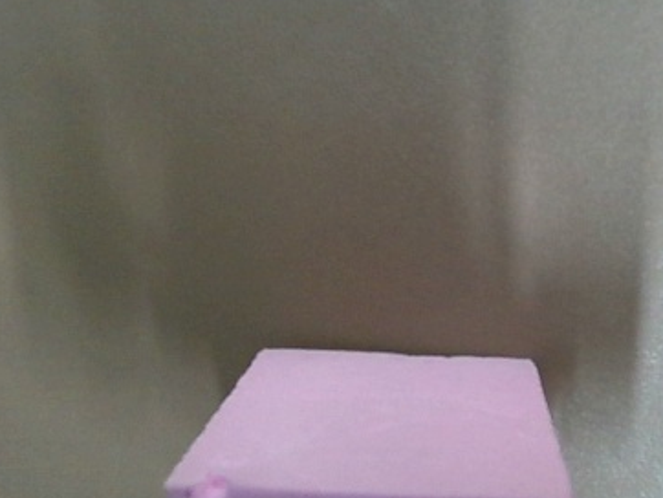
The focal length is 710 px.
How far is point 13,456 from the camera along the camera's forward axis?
193mm

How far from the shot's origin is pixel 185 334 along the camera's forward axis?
6.88 inches

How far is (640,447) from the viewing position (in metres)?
0.152

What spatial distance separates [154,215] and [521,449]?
0.099m

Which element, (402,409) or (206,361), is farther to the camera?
(206,361)

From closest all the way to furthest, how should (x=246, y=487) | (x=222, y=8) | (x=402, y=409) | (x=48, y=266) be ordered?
1. (x=246, y=487)
2. (x=402, y=409)
3. (x=222, y=8)
4. (x=48, y=266)

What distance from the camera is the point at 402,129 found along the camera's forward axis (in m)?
0.153

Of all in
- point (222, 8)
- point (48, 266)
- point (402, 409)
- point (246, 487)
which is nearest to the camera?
point (246, 487)

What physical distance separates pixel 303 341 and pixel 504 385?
4.8 centimetres

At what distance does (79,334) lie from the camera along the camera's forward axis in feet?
0.596

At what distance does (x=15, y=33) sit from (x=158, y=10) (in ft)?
0.113

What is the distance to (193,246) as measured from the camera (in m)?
0.170

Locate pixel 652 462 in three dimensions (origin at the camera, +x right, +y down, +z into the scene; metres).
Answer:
(0.073, 0.049, 0.152)

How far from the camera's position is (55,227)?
0.583 feet

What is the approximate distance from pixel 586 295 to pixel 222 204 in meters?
0.084

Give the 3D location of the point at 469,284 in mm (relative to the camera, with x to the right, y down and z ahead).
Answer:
(31, 8, 155)

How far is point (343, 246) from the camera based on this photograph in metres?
0.161

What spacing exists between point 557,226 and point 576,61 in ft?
0.114

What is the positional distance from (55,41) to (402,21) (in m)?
0.078

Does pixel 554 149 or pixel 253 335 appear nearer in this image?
pixel 554 149

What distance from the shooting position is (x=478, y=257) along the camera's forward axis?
0.504ft

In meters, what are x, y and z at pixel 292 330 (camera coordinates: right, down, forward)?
(-0.009, 0.019, 0.168)

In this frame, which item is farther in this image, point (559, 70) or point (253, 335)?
point (253, 335)
